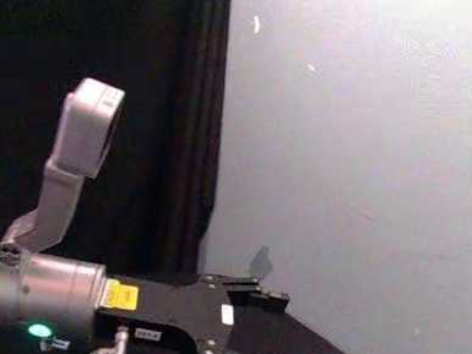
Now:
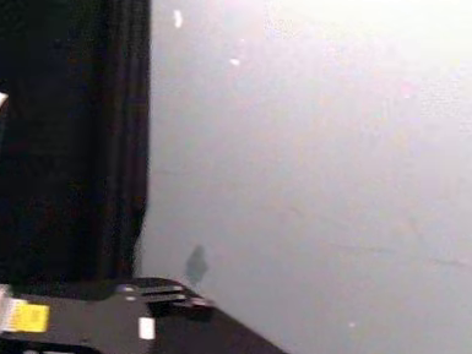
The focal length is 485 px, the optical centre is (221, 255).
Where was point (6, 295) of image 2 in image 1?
[103, 275]
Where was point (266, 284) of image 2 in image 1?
[330, 286]
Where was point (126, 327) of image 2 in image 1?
[209, 312]
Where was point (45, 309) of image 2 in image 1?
[136, 290]
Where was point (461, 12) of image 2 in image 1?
out of view
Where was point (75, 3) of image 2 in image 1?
[159, 9]
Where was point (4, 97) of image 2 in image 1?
[123, 94]
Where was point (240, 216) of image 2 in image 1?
[308, 218]
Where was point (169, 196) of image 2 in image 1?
[237, 196]
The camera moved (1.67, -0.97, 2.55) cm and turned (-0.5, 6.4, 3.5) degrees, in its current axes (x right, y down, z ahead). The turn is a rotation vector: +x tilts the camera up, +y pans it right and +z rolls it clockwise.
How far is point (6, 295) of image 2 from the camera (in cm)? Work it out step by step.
Same point in image 1: (103, 275)
Lens distortion: small
Corrected for the turn = (103, 275) rotated by (0.5, -6.4, -3.5) degrees = (45, 280)
Parallax in x = 45 - 6 = 39 px
Pixels from centre = 45 - 221 = -176 px
Depth = (focal length * move right - pixels from centre * move ahead) / parallax = (485 * 1.67 - (-176) * 2.55) / 39 = (809.95 - (-448.8)) / 39 = 1258.75 / 39 = 32.3 cm
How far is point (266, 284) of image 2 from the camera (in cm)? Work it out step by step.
Same point in image 1: (330, 286)
Lens distortion: small
Corrected for the turn = (330, 286) rotated by (0.5, -6.4, -3.5) degrees = (276, 276)
Parallax in x = 276 - 266 = 10 px
Pixels from centre = 276 - 221 = 55 px
Depth = (focal length * move right - pixels from centre * move ahead) / parallax = (485 * 1.67 - 55 * 2.55) / 10 = (809.95 - 140.25) / 10 = 669.7 / 10 = 67.0 cm
